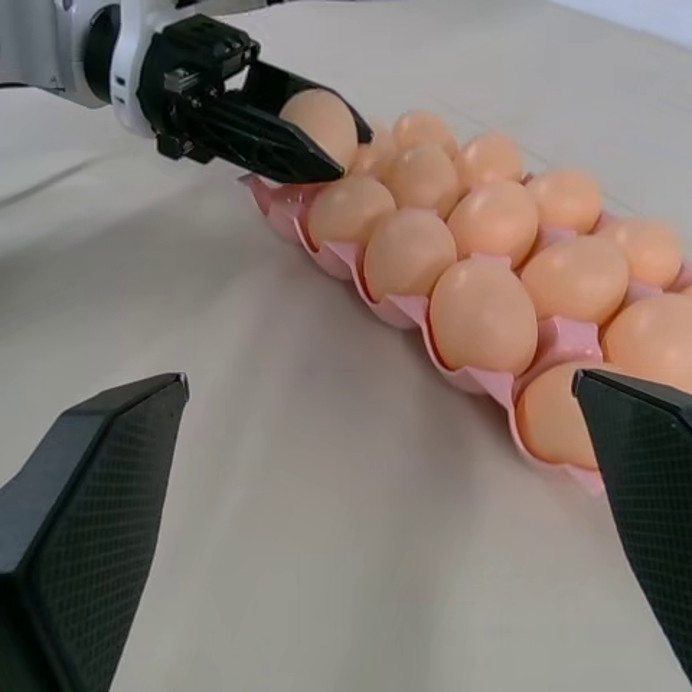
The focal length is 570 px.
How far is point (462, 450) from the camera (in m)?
0.229
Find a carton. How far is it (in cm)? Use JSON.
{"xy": [392, 310], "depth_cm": 24.1}
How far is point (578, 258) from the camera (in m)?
0.224
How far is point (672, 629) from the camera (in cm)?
7.4
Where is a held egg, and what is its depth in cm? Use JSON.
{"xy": [320, 123], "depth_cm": 26.1}
